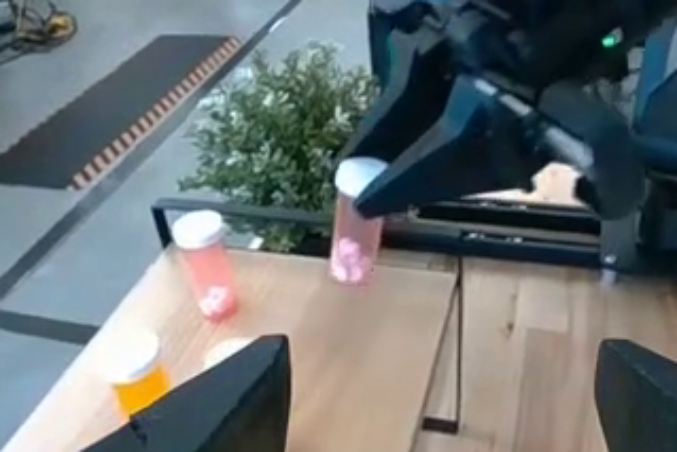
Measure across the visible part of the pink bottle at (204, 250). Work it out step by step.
Actual size ≈ 6.6 cm
Opposite edges: (192, 212), (227, 316)
Size in pixels = √((227 - 192)² + (316 - 212)²) = 110 px
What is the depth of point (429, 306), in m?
0.403
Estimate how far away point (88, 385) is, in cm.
36.9
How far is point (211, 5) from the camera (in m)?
3.939
